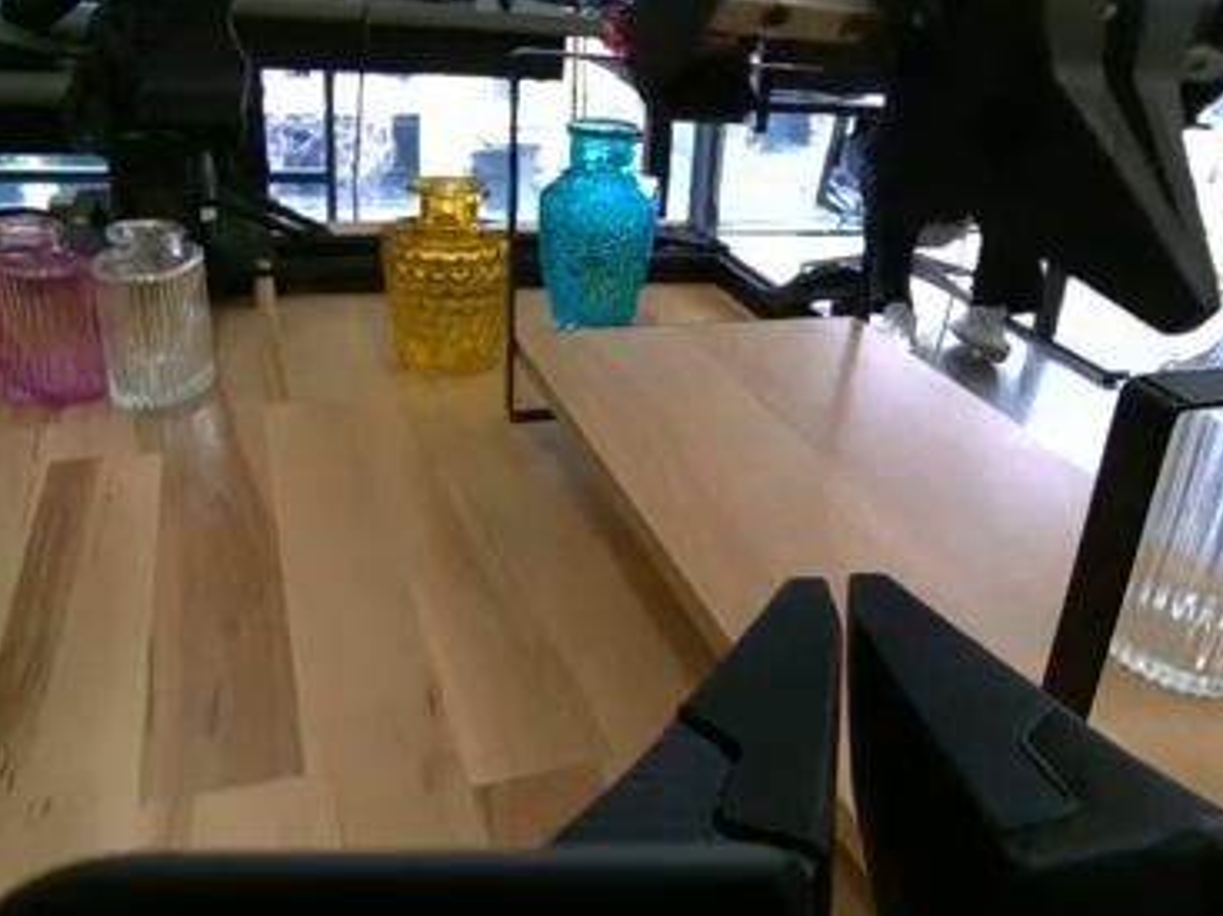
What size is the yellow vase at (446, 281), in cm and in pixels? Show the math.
True size ≈ 11.2 cm
Edges: (446, 178), (446, 371)
Size in the image = 371 - 178 = 193 px
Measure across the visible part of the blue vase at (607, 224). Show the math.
True size ≈ 6.7 cm
Edges: (541, 224), (654, 224)
Size in the image = 654 - 541 = 113 px
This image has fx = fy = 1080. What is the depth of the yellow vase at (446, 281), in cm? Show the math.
Distance = focal length · true size / size in the image = 1080 · 11.2 / 193 = 62.7 cm
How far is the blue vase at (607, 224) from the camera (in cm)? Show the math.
Distance = focal length · true size / size in the image = 1080 · 6.7 / 113 = 64.0 cm
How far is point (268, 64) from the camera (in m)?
1.019
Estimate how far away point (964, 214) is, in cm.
24.7
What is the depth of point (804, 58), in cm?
22.2
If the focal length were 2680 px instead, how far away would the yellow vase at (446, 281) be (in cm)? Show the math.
Distance = focal length · true size / size in the image = 2680 · 11.2 / 193 = 155.5 cm
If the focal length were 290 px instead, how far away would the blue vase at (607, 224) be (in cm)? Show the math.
Distance = focal length · true size / size in the image = 290 · 6.7 / 113 = 17.2 cm
